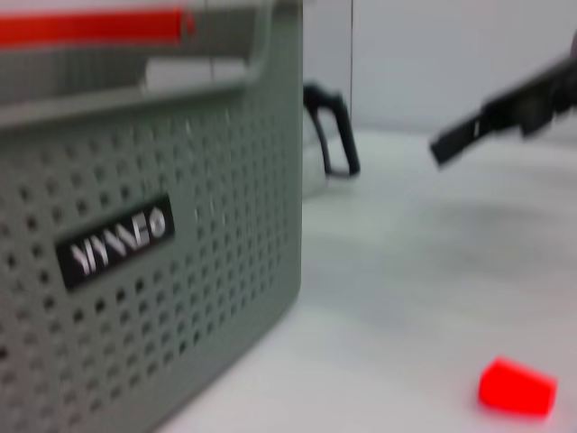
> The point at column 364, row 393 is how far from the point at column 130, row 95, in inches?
7.7
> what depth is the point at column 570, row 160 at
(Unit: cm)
72.1
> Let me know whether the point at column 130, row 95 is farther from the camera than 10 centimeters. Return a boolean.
true
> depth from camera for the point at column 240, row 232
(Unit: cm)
30.1
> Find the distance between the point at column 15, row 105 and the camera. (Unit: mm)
435
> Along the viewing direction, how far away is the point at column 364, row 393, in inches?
11.7
